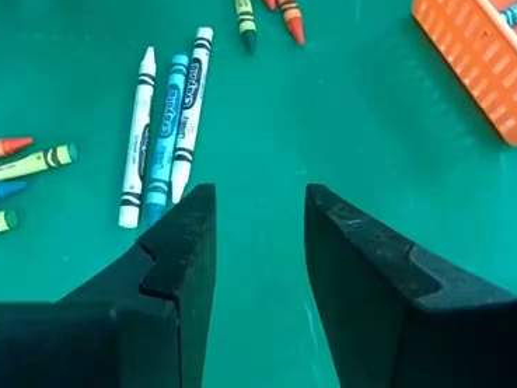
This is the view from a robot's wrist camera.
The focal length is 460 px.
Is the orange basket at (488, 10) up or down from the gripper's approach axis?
up
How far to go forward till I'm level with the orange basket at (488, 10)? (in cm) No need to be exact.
9 cm
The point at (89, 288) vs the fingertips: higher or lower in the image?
lower
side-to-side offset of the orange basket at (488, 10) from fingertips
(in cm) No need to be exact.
right: 9 cm
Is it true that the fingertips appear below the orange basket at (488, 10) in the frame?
yes
